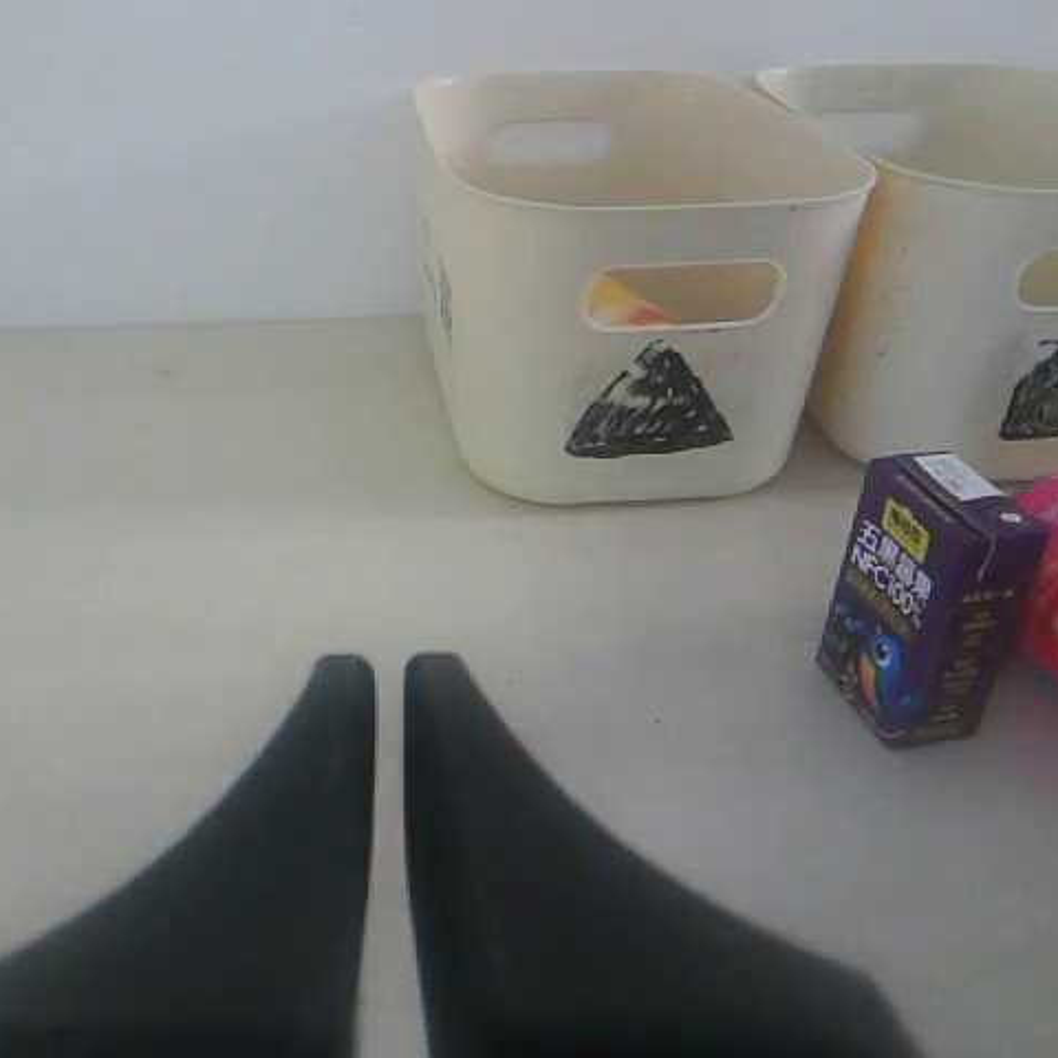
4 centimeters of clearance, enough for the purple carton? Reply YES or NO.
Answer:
NO.
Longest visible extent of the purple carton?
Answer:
10 centimeters.
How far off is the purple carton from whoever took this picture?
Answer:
35 centimeters.
